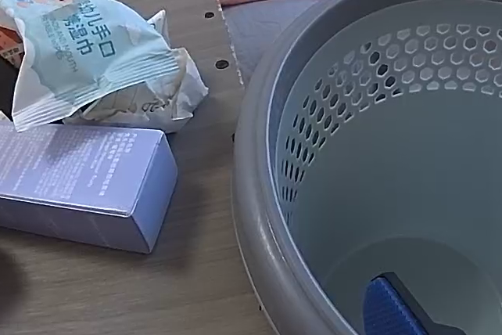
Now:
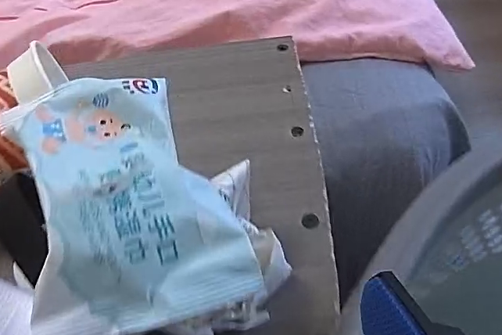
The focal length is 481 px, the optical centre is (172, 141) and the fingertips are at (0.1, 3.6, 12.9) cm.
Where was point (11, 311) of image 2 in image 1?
out of view
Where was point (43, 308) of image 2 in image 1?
[20, 102]
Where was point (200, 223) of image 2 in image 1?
[128, 29]
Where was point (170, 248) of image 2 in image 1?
[108, 45]
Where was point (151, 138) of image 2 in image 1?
out of view
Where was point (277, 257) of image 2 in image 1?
[193, 72]
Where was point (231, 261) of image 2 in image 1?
[153, 52]
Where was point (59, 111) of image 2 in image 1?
out of view
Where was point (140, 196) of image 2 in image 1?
[86, 16]
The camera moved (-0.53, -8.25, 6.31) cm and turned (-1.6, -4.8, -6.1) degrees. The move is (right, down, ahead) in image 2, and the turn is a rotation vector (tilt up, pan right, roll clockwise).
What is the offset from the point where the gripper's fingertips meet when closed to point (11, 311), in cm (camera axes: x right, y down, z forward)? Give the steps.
Match in image 1: out of view, so can't triangulate
Estimated depth ≈ 16.9 cm
Right of the camera ≈ -6.2 cm
Down from the camera ≈ 6.5 cm
From the fingertips = (right, down, depth) − fingertips = (-6.2, 6.5, 16.9) − (0.1, 3.6, 12.9) = (-6.3, 2.9, 4.0) cm
Is that point where the fingertips would close? no
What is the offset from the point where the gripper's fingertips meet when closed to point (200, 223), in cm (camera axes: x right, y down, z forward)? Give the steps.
Match in image 1: (128, 29)
Lens distortion: small
Without the rotation = (128, 29) rotated by (1.6, 4.8, 6.1) degrees = (181, 13)
Parallax in y = 13 − 223 = -210 px
Pixels from centre = 13 − 141 = -128 px
Depth = (focal length × move down − pixels from centre × move ahead) ÷ parallax = (481 × (-8.25) − (-128) × 6.31) ÷ (-210) = (-3968.25 − (-807.68)) ÷ (-210) = -3160.57 ÷ (-210) = 15.1 cm
Right of the camera = (x − centre x) × depth ÷ focal length = (200 − 172) × 15.1 ÷ 481 = 0.9 cm
Down from the camera = (y − centre y) × depth ÷ focal length = (223 − 141) × 15.1 ÷ 481 = 2.6 cm
From the fingertips = (right, down, depth) − fingertips = (0.9, 2.6, 15.1) − (0.1, 3.6, 12.9) = (0.8, -1.0, 2.2) cm
Is that point where the fingertips would close? no
